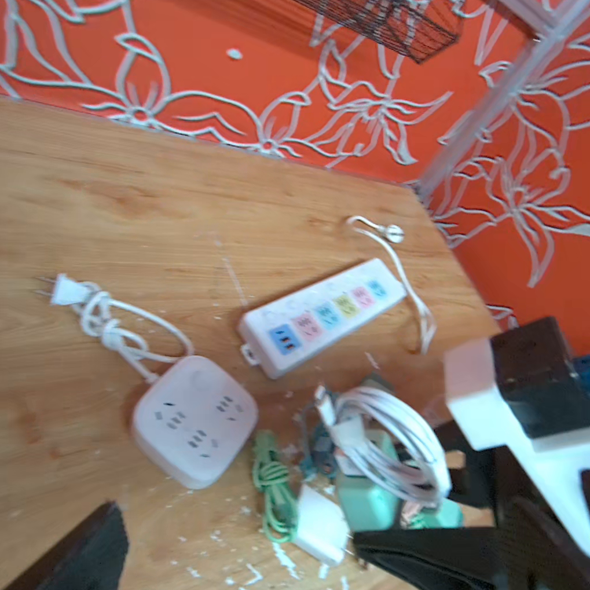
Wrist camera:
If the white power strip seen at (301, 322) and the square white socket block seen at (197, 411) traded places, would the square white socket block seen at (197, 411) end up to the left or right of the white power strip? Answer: right
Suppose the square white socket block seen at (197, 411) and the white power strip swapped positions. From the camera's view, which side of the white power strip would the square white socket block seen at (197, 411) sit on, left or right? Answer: right
